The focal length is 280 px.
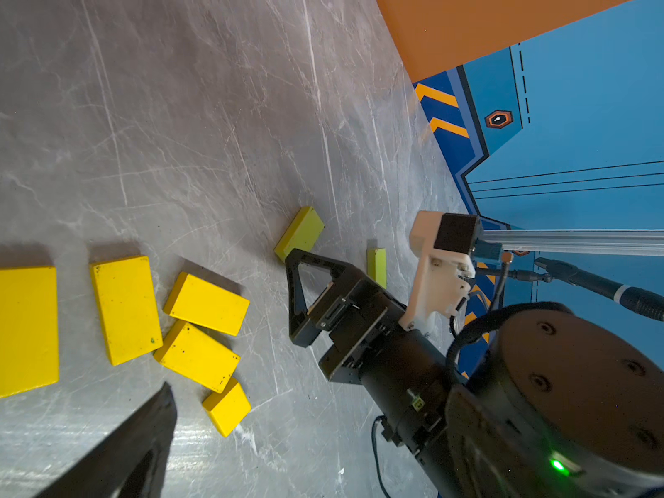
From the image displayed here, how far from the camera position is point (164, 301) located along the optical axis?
197 mm

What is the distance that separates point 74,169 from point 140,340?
0.105m

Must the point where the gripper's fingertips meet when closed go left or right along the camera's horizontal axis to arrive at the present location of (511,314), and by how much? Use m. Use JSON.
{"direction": "right", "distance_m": 0.096}

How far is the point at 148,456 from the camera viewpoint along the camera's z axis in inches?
2.94

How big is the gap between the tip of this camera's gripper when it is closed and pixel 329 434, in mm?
309

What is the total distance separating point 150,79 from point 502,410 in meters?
0.268

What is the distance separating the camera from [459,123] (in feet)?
1.865

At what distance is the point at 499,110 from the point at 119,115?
0.584 metres

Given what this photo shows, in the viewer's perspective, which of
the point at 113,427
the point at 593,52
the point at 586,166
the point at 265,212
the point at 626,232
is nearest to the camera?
the point at 113,427

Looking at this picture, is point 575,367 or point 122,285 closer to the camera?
point 575,367

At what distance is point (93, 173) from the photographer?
0.531ft

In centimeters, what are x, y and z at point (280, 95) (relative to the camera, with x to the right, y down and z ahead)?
(-5.2, -14.3, 27.2)

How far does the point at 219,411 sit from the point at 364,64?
0.418 meters

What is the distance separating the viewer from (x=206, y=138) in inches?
8.50

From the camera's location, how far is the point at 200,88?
21.1 centimetres

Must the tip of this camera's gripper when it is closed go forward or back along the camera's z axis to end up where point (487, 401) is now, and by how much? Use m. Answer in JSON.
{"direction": "forward", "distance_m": 0.030}

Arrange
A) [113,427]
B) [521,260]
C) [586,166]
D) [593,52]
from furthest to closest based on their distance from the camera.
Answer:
[521,260] → [586,166] → [593,52] → [113,427]

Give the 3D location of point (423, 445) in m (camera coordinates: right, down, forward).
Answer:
(0.054, 0.110, 0.172)

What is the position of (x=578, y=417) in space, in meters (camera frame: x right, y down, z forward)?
(0.090, 0.058, 0.110)

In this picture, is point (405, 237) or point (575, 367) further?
point (405, 237)

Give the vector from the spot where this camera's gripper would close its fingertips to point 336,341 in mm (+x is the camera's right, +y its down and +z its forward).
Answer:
(9, 11, 100)

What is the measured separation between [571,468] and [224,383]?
0.688ft

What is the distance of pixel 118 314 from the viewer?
163 millimetres

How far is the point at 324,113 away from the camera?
0.323 meters

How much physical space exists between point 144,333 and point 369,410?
357 mm

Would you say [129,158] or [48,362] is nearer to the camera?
[48,362]

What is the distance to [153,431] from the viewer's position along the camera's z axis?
75 millimetres
